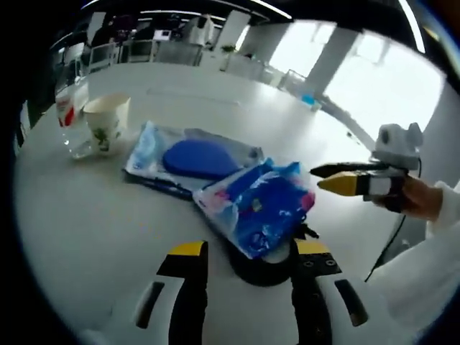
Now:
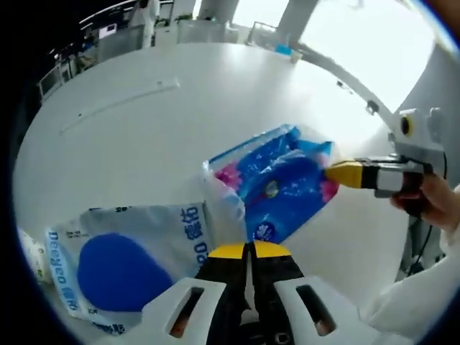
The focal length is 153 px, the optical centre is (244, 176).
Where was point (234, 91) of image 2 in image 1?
[270, 118]
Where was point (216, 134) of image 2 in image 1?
[261, 133]
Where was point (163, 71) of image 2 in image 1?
[225, 92]
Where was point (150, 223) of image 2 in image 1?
[231, 147]
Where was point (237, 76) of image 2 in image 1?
[272, 111]
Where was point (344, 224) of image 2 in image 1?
[327, 193]
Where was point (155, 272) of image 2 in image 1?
[229, 163]
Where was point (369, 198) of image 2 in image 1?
hidden
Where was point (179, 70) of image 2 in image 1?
[235, 95]
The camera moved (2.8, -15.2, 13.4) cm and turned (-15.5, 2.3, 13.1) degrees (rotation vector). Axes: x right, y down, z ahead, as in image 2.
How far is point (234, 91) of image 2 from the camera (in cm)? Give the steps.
Match in image 1: (270, 118)
Lens distortion: too large to triangulate
Depth by eye ≈ 27.5 cm
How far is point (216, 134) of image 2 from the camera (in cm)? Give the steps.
Match in image 1: (261, 133)
Lens distortion: small
With the camera's turn undone = (261, 133) rotated by (15.5, -2.3, -13.1) degrees = (240, 81)
Shift in y = 81 - 134 = -53 px
Pixels from centre = 81 - 176 = -95 px
Depth = (focal length * move down - pixels from centre * move ahead) / shift = (153 * (-15.2) - (-95) * 13.4) / (-53) = (-2325.6 - (-1273)) / (-53) = -1052.6 / (-53) = 19.9 cm
